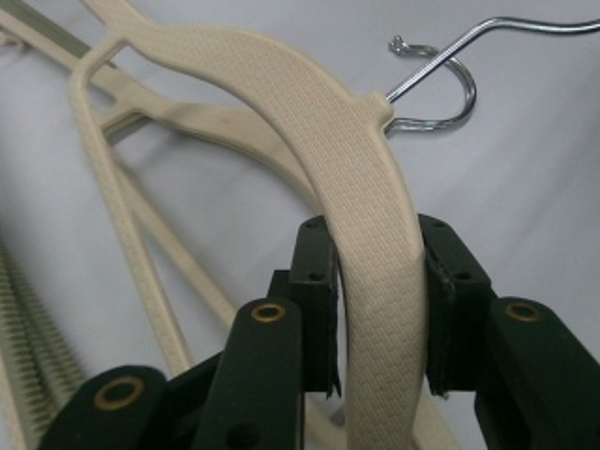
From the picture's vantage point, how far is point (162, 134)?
0.171 meters

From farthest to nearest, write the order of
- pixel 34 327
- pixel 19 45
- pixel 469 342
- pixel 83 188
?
pixel 19 45, pixel 83 188, pixel 34 327, pixel 469 342

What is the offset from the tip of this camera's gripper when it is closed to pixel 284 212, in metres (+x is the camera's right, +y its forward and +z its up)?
(-0.023, 0.042, 0.012)

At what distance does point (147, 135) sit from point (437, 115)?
0.402 ft

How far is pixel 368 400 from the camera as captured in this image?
82mm

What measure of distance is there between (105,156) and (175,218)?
3.5 centimetres

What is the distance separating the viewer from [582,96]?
17.6 cm

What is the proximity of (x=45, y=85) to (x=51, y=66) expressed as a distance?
0.011 metres

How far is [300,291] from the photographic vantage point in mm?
74

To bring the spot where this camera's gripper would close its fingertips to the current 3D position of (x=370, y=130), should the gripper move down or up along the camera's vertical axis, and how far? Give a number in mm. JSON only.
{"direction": "up", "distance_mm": 27}

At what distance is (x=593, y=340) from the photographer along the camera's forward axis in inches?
5.22

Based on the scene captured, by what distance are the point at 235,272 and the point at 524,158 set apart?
0.126 m

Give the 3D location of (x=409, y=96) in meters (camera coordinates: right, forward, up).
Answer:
(0.049, 0.177, 0.057)

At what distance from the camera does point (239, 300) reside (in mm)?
141

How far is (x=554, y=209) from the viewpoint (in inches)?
6.04

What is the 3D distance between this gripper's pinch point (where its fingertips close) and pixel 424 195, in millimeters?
58

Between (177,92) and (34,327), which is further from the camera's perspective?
(177,92)

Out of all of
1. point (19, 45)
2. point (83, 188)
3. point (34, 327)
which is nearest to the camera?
point (34, 327)

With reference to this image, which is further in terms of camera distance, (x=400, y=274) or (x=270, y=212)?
(x=270, y=212)

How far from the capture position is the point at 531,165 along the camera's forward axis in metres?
0.161

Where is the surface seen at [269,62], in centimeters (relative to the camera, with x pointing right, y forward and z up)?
(-0.7, 8.9, 3.5)

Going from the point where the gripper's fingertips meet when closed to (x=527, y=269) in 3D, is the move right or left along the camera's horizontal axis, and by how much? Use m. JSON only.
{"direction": "right", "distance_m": 0.066}

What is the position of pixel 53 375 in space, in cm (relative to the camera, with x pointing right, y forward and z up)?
(-7.5, 13.0, -4.6)

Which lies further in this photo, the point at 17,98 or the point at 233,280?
the point at 17,98

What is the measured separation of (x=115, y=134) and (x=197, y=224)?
0.055m

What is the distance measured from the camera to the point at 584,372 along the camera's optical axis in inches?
2.09
